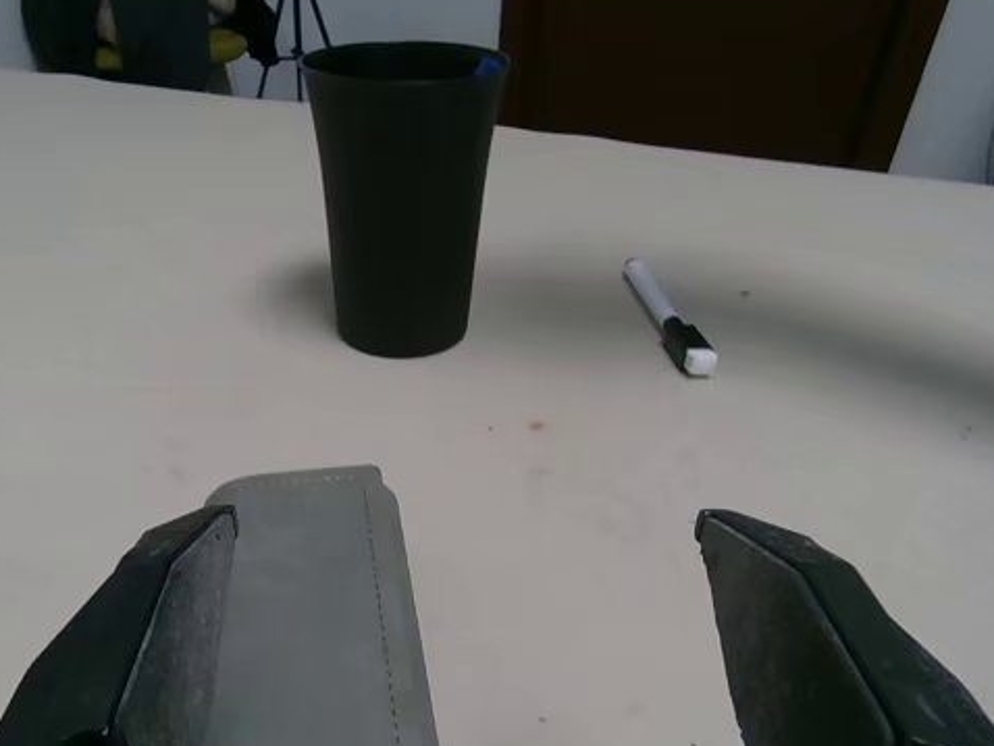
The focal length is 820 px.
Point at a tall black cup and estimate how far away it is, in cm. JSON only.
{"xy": [402, 202], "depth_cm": 30.9}
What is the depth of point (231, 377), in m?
0.343
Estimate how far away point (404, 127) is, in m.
0.289
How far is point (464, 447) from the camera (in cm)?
30.1
